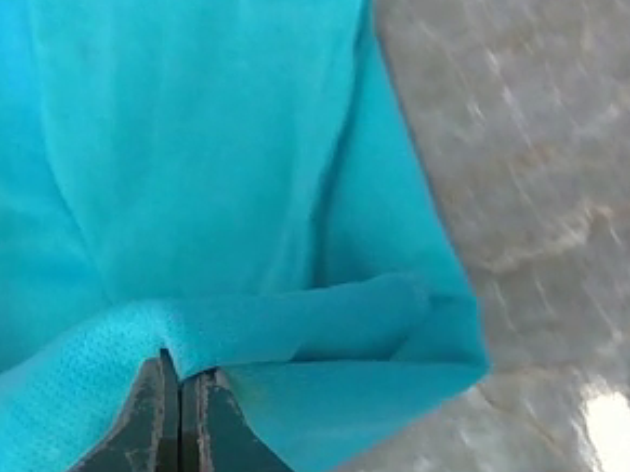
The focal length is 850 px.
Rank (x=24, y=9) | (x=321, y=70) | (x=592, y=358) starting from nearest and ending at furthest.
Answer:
(x=592, y=358) < (x=321, y=70) < (x=24, y=9)

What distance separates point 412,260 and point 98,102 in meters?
0.135

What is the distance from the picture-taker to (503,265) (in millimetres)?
303

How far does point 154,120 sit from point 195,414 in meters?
0.225

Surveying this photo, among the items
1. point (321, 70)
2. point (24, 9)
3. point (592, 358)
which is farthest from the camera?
point (24, 9)

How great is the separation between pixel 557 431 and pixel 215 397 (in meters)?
0.197

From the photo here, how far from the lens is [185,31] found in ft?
1.082

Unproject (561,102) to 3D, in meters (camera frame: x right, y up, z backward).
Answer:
(0.084, 0.046, -0.308)

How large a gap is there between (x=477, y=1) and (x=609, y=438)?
0.520ft

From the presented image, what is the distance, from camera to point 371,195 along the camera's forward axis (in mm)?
310

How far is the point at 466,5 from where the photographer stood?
1.049 ft

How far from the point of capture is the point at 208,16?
12.98 inches

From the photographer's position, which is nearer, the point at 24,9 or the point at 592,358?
the point at 592,358

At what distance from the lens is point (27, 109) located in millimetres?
335

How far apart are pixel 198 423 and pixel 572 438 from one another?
209mm

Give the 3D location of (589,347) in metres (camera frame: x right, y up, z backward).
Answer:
(0.090, -0.037, -0.293)

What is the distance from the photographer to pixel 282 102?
31.9 cm

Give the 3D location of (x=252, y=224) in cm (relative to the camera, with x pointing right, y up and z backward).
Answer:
(-2.4, 0.4, -31.2)

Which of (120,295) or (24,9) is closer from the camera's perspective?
(120,295)

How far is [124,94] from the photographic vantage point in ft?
1.071

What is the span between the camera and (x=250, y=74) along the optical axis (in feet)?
1.061

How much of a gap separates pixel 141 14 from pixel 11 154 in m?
0.078
